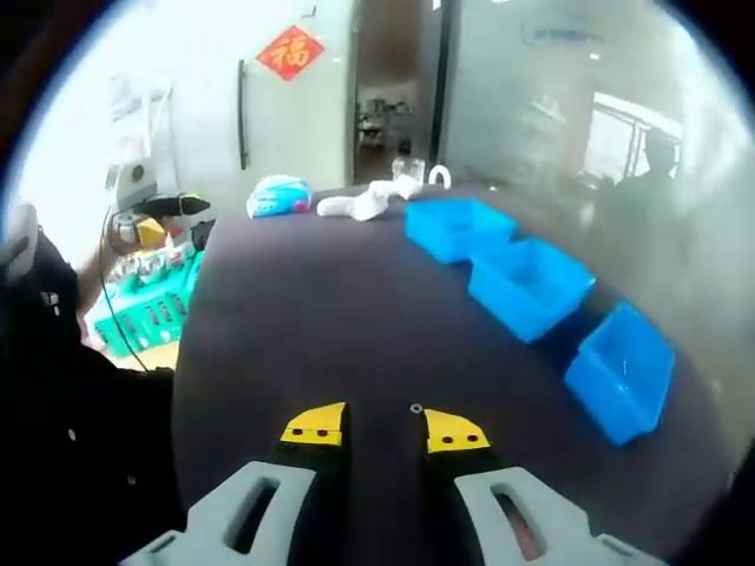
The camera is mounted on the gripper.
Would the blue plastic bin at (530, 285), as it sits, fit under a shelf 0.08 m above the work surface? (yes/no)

yes

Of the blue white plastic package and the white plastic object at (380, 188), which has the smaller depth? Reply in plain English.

The blue white plastic package, by the look of it.

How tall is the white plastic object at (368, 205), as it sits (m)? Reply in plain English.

I'd say 0.042 m.

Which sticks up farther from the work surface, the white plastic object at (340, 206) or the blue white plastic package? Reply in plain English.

The blue white plastic package is taller.

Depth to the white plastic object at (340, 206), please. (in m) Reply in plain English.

Looks like 0.459 m.

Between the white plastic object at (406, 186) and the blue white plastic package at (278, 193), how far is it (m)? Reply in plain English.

0.294 m or so.

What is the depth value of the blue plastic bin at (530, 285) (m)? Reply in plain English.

Around 0.329 m.

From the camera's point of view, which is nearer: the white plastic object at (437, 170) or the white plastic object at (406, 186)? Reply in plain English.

The closer one is the white plastic object at (406, 186).

